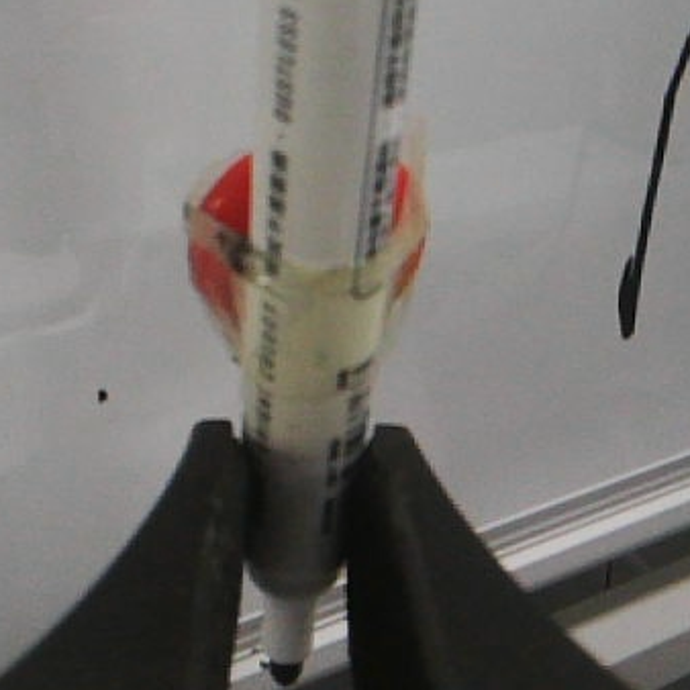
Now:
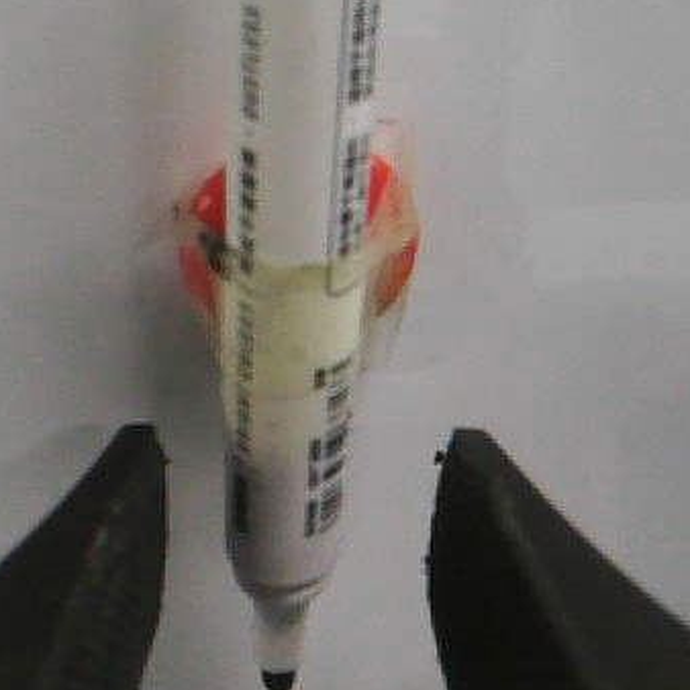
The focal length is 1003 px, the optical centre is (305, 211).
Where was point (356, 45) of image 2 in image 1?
moved
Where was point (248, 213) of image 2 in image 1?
moved
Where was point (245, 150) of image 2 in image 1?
moved
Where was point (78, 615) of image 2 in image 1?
on the gripper
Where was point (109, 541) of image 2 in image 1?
on the gripper
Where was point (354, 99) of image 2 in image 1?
moved
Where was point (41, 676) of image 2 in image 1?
on the gripper
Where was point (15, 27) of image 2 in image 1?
out of view
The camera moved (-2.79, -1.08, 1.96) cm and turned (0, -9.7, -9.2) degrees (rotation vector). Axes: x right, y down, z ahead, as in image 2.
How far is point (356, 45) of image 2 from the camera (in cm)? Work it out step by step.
Match in image 1: it moved, so can't triangulate
Depth by eye ≈ 8.9 cm
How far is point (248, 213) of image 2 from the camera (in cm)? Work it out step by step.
Match in image 1: it moved, so can't triangulate
Depth by eye ≈ 10.0 cm
